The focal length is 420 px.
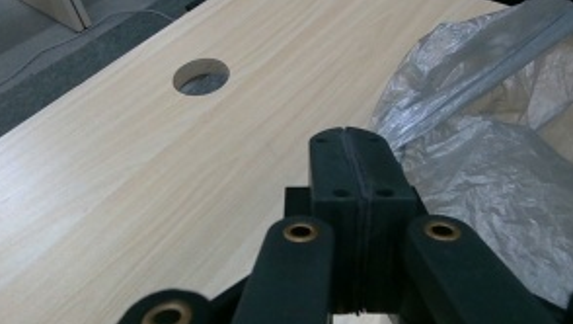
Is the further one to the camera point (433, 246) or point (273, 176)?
point (273, 176)

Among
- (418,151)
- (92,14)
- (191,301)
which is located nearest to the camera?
(191,301)

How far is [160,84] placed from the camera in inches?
14.61

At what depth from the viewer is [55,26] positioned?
161.4cm

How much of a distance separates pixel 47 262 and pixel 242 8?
29.3 centimetres

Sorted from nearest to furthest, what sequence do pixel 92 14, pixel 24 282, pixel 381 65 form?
pixel 24 282 < pixel 381 65 < pixel 92 14

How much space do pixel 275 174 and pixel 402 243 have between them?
227mm

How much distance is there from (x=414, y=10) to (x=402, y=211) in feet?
1.268

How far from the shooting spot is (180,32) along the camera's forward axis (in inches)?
16.44

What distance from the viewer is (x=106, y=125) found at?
34.5 centimetres

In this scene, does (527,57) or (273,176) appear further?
(273,176)

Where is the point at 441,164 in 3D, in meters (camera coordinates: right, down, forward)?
(0.045, 0.001, 0.120)

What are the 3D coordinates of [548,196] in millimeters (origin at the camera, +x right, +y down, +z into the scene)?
(67, 9, 104)

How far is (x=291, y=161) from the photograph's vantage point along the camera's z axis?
1.013 feet

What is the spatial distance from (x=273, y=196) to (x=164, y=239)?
75 millimetres

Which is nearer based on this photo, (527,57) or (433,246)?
(433,246)

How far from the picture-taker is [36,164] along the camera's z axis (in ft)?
1.068

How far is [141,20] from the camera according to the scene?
1590 millimetres

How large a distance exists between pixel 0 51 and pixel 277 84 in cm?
158.8

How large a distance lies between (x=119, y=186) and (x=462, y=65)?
24.9 cm

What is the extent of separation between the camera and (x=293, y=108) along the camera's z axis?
1.120 ft

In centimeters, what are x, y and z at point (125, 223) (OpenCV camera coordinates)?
(-10.5, 4.0, 28.7)

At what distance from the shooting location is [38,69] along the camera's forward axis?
146.5 centimetres
